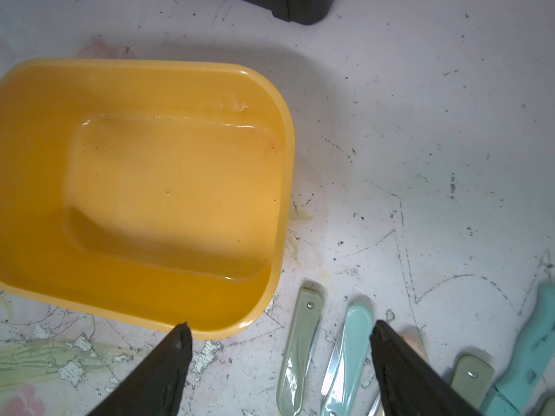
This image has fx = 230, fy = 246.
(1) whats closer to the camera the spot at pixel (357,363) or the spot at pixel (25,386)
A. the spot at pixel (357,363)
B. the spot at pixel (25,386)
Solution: A. the spot at pixel (357,363)
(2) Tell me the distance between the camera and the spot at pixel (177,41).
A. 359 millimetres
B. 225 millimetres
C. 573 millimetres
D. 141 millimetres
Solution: B. 225 millimetres
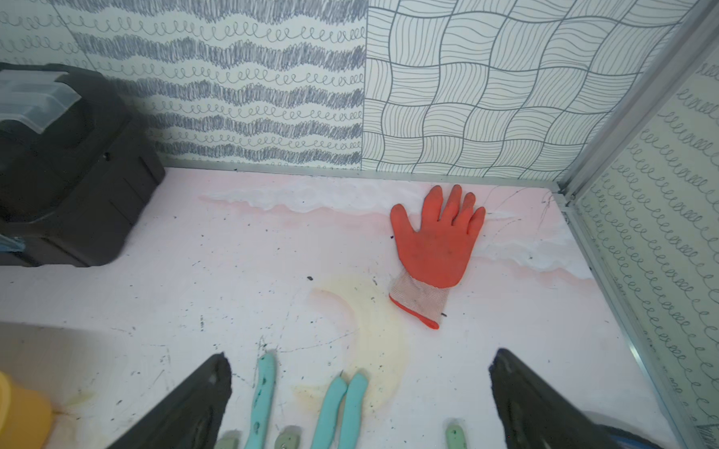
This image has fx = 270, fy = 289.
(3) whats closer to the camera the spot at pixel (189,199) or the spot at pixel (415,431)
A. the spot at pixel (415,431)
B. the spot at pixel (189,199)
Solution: A. the spot at pixel (415,431)
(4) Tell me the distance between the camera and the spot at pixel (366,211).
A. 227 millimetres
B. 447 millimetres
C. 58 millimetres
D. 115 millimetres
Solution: B. 447 millimetres
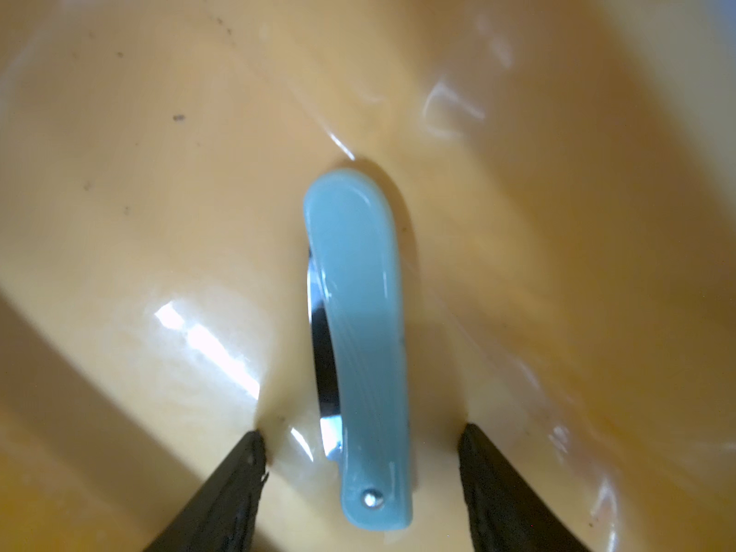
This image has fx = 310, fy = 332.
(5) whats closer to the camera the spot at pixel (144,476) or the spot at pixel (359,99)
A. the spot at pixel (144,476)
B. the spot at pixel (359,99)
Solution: B. the spot at pixel (359,99)
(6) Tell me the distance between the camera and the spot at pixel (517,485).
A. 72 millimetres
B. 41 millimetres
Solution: A. 72 millimetres
